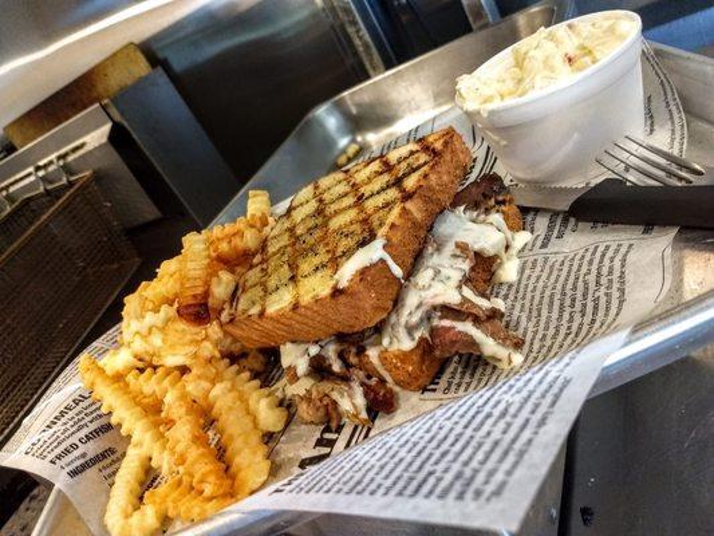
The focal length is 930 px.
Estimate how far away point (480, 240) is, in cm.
39.7
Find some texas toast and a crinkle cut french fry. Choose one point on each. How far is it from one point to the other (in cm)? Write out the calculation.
Texas toast: pixel (346, 236), depth: about 41.2 cm
Crinkle cut french fry: pixel (126, 412), depth: about 42.3 cm
Gap in the image plane: about 12.8 cm
Depth gap = 42.3 - 41.2 = 1.1 cm
Distance = sqrt(gap in the image plane^2 + depth gap^2) = sqrt(12.8^2 + 1.1^2) = 12.8 cm
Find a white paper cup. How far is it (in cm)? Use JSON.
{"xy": [567, 117], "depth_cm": 39.6}
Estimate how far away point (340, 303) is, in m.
0.381
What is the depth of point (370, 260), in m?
0.380
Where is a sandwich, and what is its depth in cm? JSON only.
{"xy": [383, 279], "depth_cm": 37.9}
